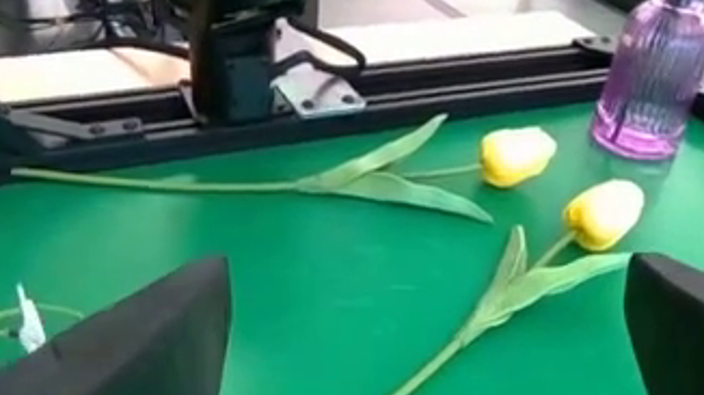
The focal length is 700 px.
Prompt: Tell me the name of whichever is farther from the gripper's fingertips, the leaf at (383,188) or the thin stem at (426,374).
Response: The leaf.

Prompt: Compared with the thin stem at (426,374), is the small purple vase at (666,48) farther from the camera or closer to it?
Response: Farther.

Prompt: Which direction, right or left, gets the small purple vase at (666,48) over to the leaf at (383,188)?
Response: Left.

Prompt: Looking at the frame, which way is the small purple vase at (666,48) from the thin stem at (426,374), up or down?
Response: Up.

